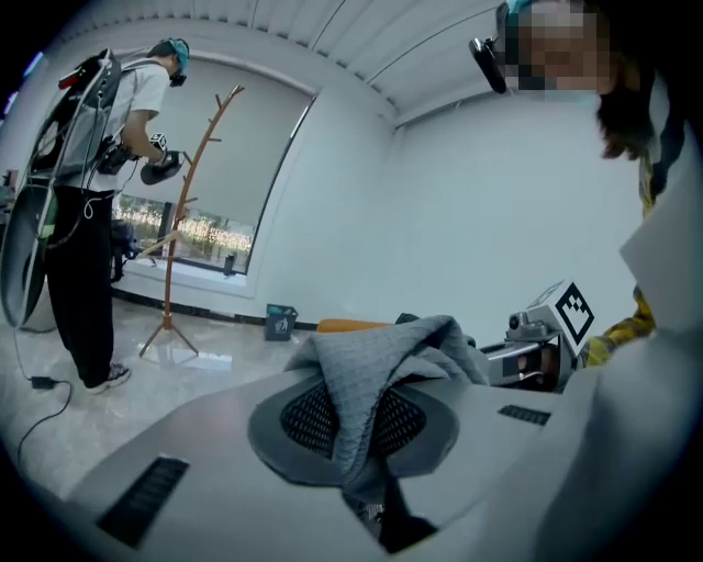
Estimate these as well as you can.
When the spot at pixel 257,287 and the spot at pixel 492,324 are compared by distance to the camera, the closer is the spot at pixel 492,324.
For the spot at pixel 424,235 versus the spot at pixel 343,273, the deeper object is the spot at pixel 343,273.
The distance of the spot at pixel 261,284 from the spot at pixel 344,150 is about 1.6m.
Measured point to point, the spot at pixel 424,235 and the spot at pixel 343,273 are 0.9m apart.
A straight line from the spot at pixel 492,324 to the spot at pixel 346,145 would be 2.0m long.
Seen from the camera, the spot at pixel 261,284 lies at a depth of 1.4m.
